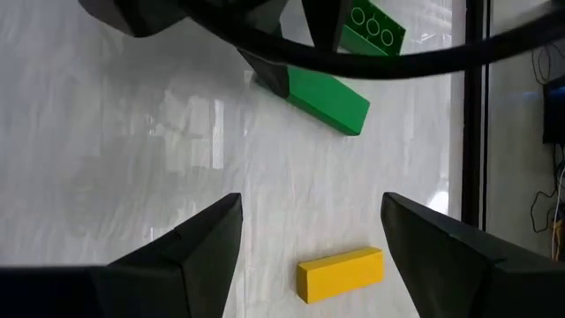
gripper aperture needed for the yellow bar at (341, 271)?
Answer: 2.8 centimeters
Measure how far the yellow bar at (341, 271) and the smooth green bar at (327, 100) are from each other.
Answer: 13.1 centimeters
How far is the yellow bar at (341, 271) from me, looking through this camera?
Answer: 22.1 centimeters
